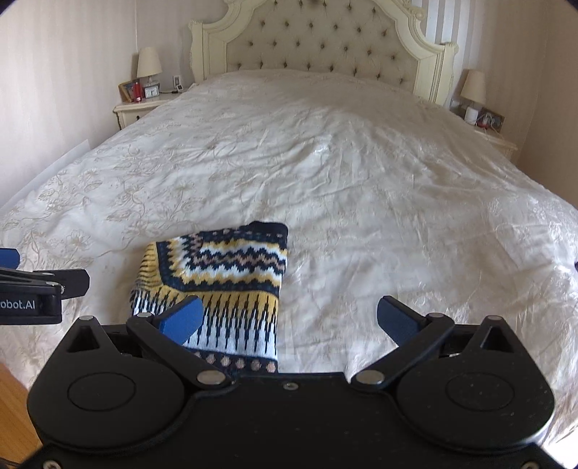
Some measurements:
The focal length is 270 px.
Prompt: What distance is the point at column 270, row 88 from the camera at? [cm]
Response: About 108.4 cm.

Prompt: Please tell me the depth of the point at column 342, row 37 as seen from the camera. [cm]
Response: It's 121.1 cm away.

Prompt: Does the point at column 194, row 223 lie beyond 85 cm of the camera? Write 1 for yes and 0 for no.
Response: 0

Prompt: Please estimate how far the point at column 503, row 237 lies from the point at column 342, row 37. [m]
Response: That's roughly 1.423 m.

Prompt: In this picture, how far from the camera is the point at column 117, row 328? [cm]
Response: Depth: 7.7 cm.

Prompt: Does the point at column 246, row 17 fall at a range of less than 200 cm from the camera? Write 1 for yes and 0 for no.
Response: 1

